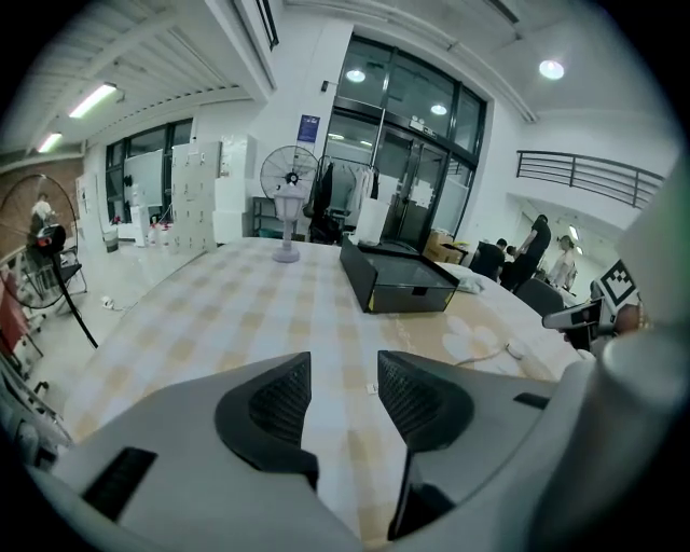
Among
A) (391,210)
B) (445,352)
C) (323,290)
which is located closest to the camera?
(445,352)

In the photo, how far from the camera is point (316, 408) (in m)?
0.13

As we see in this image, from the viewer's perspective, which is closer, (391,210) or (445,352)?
(445,352)

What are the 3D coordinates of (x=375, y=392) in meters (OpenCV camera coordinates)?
(0.034, 0.131, 0.155)

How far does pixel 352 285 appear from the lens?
13.96 inches

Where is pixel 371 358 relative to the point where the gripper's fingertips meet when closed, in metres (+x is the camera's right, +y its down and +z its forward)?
(0.027, 0.058, 0.088)

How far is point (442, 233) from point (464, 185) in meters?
1.49

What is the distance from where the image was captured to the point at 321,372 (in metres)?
0.17

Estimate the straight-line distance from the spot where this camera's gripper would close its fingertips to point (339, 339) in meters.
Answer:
0.12

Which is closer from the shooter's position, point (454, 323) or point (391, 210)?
point (454, 323)

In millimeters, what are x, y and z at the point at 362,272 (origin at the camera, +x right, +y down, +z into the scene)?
(33, -3, 298)

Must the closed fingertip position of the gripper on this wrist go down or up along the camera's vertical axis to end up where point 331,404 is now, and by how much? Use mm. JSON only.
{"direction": "down", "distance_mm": 76}

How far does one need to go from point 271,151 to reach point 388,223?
2688 mm

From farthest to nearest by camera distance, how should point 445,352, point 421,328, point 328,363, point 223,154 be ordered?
point 223,154, point 421,328, point 445,352, point 328,363

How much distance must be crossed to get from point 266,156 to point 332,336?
3.08m

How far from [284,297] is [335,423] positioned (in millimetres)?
208

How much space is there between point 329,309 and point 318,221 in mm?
2763

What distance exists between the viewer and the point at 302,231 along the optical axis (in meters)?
2.93

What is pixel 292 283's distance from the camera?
0.32 meters

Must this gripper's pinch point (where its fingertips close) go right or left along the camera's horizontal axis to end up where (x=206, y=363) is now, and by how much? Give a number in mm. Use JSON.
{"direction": "left", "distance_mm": 161}

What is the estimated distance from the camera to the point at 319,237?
2.76 m

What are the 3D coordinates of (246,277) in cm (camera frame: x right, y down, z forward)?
(-19.8, 0.8, 29.9)

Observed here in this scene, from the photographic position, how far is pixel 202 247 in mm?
2259

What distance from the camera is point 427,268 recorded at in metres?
0.38

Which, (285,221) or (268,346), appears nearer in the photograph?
(268,346)

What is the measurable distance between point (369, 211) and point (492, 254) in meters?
3.85

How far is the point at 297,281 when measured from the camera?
0.33m
